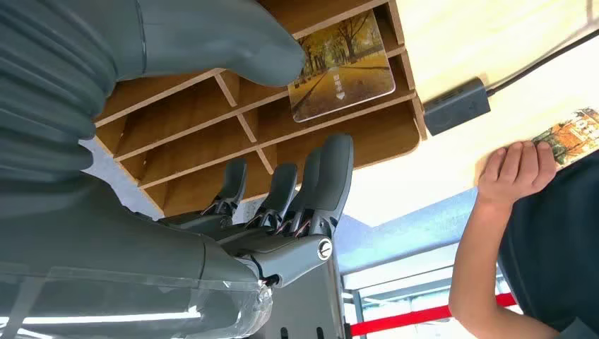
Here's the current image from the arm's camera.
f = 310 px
Work out how far the card at [341, 65] is from the camera's viewpoint. Roughly is fine.
=> From the viewpoint of this photo, the card at [341, 65] is 14 cm away.
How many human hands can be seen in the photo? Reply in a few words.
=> Just one hand
Determine the distance from the spot at [212, 141] to the card at [341, 65]. Roughly is fine.
=> The vector from the spot at [212, 141] to the card at [341, 65] has a length of 10 cm.
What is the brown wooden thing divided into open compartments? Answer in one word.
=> Shelf
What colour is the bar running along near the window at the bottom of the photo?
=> The bar is red.
